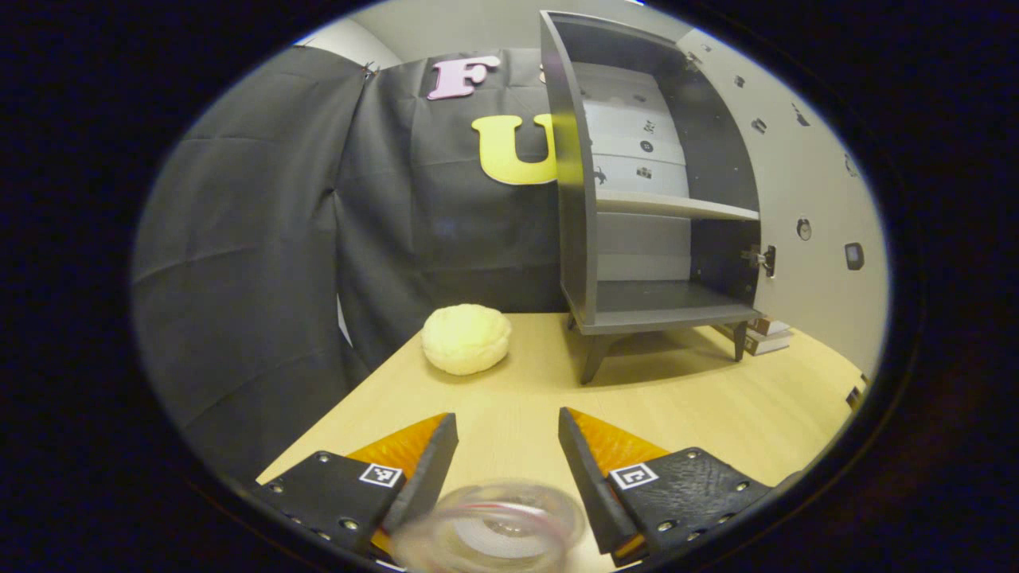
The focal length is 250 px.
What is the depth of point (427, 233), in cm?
81.5
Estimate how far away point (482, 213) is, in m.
0.788
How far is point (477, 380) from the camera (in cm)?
48.6
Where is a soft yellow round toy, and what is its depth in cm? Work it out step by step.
Pixel: (465, 333)
Edges: (422, 339), (508, 339)
Apparent size = 508 - 422 = 86 px
Real size ≈ 18.0 cm
Depth = focal length · real size / apparent size = 250 · 18.0 / 86 = 52.3 cm
